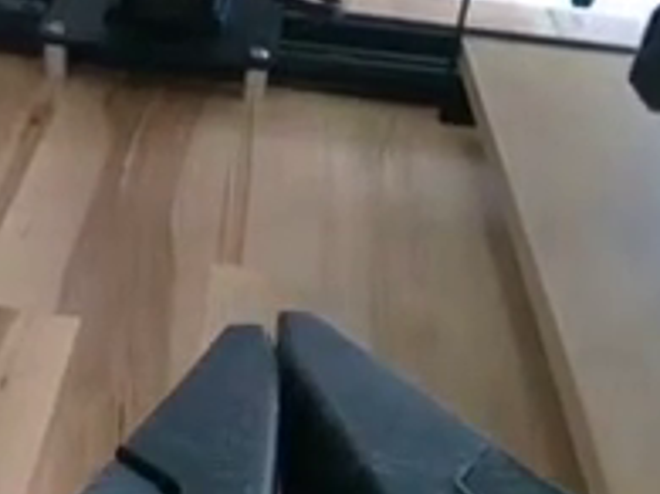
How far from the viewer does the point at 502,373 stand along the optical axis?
41.4 centimetres

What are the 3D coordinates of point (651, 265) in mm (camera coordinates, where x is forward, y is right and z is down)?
(410, 112, 6)

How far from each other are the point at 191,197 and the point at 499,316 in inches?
5.50

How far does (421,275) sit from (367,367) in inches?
14.49

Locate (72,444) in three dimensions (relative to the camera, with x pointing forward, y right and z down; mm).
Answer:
(346, -82, 63)

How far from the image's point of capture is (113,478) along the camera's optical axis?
0.230 ft

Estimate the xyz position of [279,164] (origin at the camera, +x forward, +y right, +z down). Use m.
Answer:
(0.520, -0.025, -0.040)

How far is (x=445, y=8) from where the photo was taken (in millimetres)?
708

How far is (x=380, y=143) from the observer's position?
553mm

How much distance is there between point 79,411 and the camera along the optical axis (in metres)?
0.360

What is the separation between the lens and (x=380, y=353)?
0.412m

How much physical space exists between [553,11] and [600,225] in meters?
0.292

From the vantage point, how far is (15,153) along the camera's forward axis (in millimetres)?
488

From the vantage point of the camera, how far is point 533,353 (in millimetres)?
427

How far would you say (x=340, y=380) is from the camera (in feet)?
0.290
